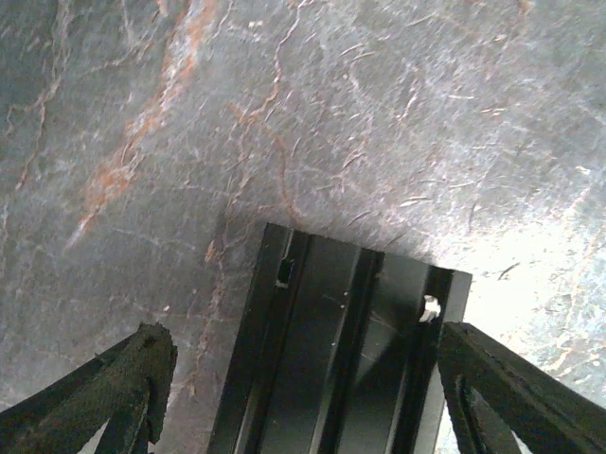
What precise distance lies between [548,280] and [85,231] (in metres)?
0.156

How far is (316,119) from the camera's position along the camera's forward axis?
0.120m

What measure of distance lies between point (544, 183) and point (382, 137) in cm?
5.8

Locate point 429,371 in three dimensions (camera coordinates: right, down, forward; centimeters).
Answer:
(3.1, 3.7, 10.7)

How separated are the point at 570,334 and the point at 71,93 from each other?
18.5cm

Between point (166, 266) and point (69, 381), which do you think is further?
point (166, 266)

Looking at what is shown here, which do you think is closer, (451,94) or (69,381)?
(69,381)

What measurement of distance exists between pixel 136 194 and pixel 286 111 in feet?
0.180

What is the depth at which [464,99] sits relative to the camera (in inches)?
4.86

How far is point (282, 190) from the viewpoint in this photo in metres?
0.122

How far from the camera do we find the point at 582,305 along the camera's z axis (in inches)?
5.25

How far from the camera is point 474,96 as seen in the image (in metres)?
0.123

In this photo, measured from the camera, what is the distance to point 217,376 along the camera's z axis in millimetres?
126

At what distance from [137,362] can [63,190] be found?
0.229ft

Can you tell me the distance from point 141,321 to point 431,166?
10.9cm

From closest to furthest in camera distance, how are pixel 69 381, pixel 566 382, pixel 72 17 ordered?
pixel 69 381 < pixel 72 17 < pixel 566 382

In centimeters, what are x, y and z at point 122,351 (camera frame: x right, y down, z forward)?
(-4.1, 2.3, 7.6)

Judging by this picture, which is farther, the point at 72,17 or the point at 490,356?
the point at 72,17

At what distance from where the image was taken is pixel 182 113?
0.117 m

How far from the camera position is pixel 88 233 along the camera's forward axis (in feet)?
0.387

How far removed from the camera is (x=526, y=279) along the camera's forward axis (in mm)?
131

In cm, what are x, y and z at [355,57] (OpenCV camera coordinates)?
(1.1, -5.9, 11.9)

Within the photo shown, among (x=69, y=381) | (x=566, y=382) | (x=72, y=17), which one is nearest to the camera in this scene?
(x=69, y=381)
